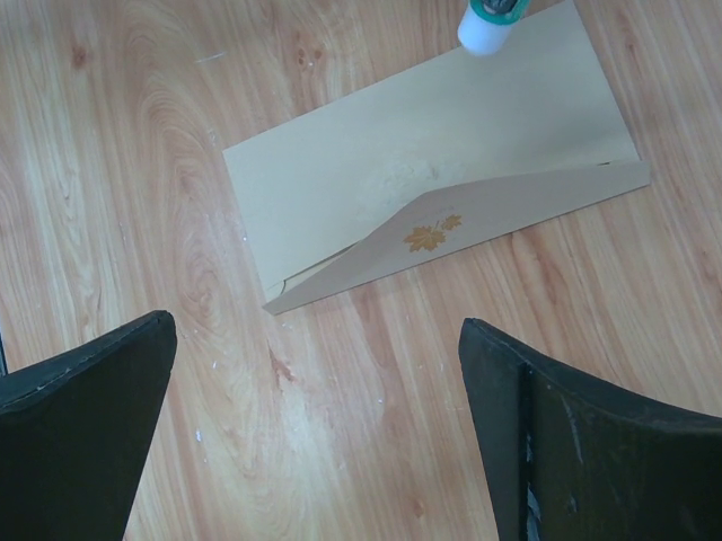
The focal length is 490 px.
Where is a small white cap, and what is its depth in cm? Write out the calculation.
Location: (484, 36)
Edges: (461, 24), (502, 45)
Span in the image = √((502 - 461)² + (45 - 24)²) = 46 px
True span ≈ 1.6 cm
Distance = focal length · true span / span in the image = 490 · 1.6 / 46 = 17.0 cm
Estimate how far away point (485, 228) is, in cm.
26.3
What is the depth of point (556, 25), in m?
0.266
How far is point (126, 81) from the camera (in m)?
0.332
